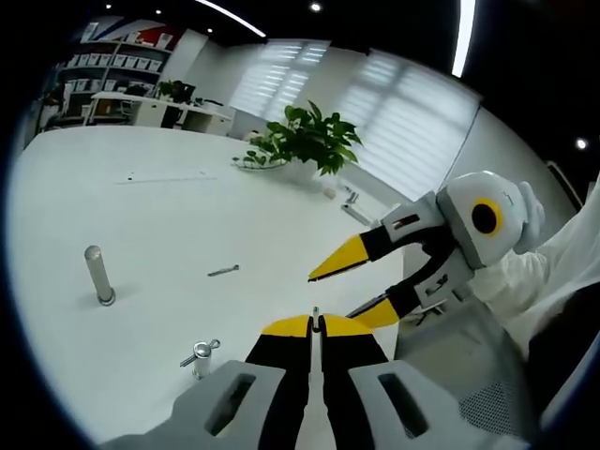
Which is closest to the camera between the loose cotter pin at (x=223, y=271) and the potted plant at (x=305, y=141)?
=> loose cotter pin
How far does the camera sit from point (x=241, y=359) in centimeters? Leave out the unit.
=> 16.1
Which is further into the scene, point (x=227, y=78) or point (x=450, y=327)?
=> point (x=227, y=78)
How far is it from the loose cotter pin at (x=223, y=271) over to the potted plant at (x=305, y=141) in centimeters? Leave out the unit.
=> 62.8
Point (x=249, y=118) or point (x=256, y=242): which one is farther away from the camera?
=> point (x=249, y=118)
